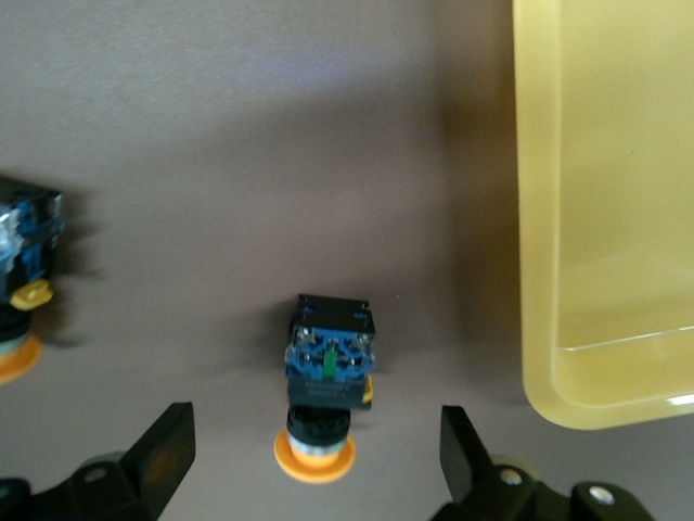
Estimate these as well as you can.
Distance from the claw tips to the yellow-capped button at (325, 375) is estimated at 1.5 cm.
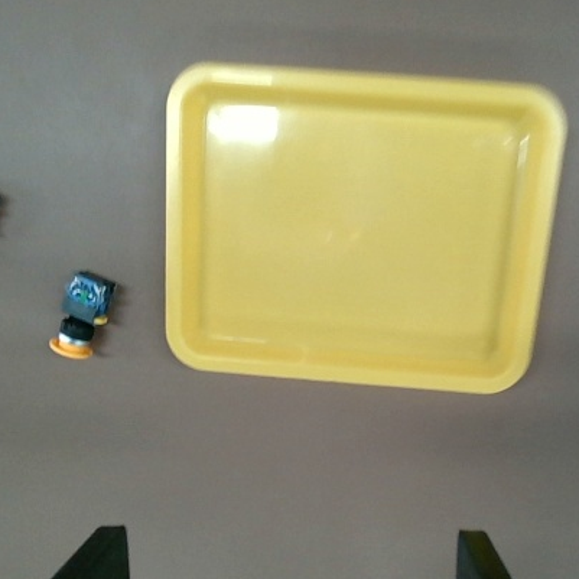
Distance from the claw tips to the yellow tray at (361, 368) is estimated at 35.2 cm.
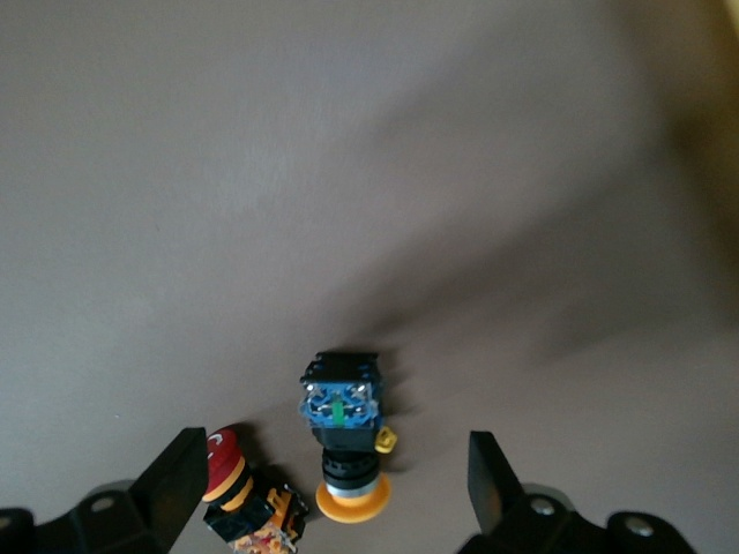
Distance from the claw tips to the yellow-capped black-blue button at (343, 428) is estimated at 3.8 cm.
